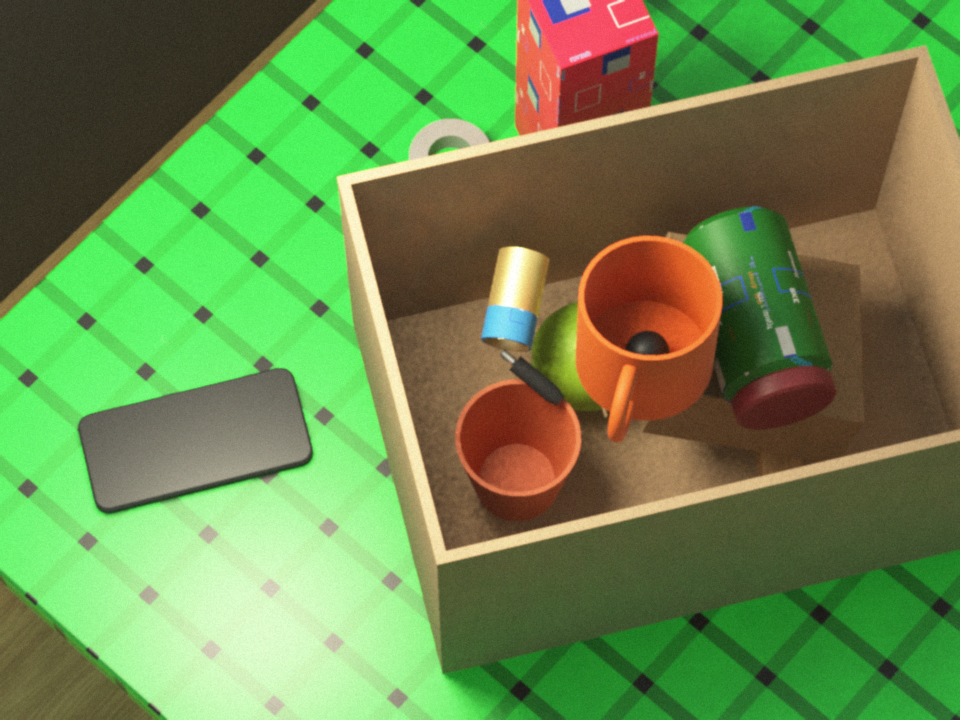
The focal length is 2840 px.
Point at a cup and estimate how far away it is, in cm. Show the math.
Location: (516, 448)
Endpoints: (487, 509), (536, 394)
Span in pixels = √((536 - 487)² + (509 - 394)²) = 125 px
True span ≈ 8.2 cm
Depth = focal length × true span / span in pixels = 2840 × 8.2 / 125 = 186.3 cm
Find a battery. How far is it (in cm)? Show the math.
Location: (515, 299)
Endpoints: (505, 349), (525, 249)
Span in pixels = √((525 - 505)² + (349 - 249)²) = 102 px
True span ≈ 6.5 cm
Depth = focal length × true span / span in pixels = 2840 × 6.5 / 102 = 181.0 cm
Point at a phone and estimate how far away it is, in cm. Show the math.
Location: (195, 440)
Endpoints: (86, 466), (303, 413)
Span in pixels = √((303 - 86)² + (466 - 413)²) = 223 px
True span ≈ 14.9 cm
Depth = focal length × true span / span in pixels = 2840 × 14.9 / 223 = 189.8 cm
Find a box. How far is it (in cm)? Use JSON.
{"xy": [581, 61], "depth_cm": 180.5}
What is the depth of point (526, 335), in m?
1.817
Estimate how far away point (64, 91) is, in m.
2.451
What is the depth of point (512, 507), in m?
1.852
